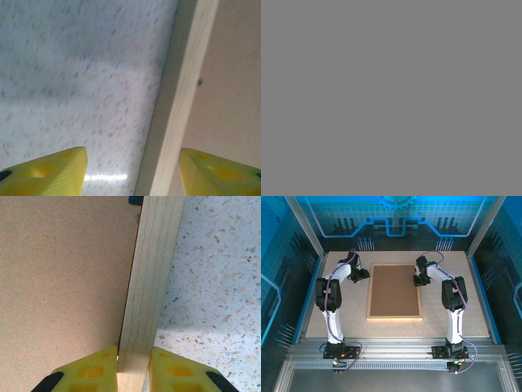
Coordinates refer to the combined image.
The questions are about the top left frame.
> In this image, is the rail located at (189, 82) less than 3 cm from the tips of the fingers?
No
